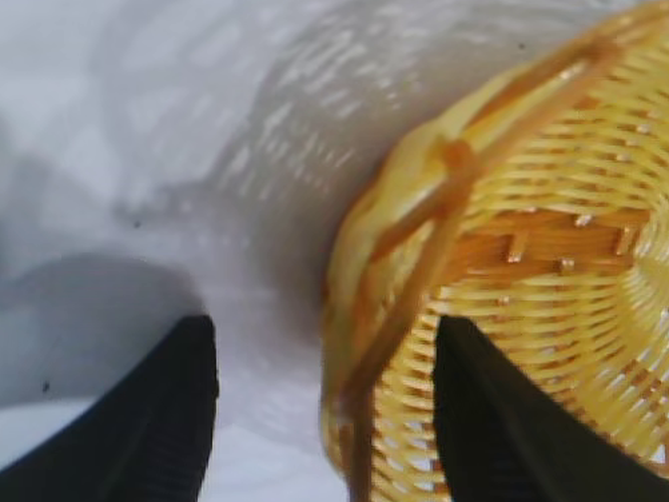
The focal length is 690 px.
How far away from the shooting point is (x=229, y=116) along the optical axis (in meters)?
0.13

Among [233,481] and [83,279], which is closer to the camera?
[83,279]

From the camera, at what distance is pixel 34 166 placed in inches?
4.45

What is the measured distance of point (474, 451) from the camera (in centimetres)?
10.0

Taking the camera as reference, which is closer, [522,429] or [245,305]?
[522,429]

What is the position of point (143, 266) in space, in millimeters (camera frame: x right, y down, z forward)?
(-36, 3, 131)

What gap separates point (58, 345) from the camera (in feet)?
0.42

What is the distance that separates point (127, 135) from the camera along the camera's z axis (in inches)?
4.71

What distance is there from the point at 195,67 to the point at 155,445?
0.07 m

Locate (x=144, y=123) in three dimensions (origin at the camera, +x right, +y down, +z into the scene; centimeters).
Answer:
(-3.3, -2.2, 12.0)

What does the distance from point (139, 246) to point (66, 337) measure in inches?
0.83

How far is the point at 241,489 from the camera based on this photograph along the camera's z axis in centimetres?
16.1

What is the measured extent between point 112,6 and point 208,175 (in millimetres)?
34

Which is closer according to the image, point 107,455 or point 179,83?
point 107,455

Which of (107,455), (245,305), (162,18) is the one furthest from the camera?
(245,305)

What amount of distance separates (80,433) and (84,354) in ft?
0.16

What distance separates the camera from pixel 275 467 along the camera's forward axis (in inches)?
6.51

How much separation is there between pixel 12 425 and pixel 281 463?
0.06m

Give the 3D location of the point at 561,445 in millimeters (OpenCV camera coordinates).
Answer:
(27, 23, 83)

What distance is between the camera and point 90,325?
5.10 inches

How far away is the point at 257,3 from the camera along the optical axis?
120 millimetres

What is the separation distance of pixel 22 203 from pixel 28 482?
0.182ft

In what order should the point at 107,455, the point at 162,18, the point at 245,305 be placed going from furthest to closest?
the point at 245,305
the point at 162,18
the point at 107,455
